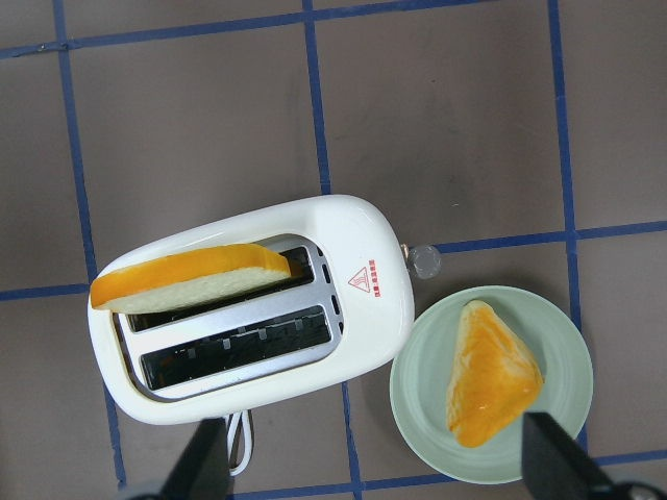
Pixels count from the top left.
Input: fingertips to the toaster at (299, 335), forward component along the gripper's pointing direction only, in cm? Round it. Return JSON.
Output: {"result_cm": 18}
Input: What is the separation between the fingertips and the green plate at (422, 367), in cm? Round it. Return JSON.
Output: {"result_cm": 35}
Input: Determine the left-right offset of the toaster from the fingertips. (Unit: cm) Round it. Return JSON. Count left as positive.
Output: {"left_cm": 4}
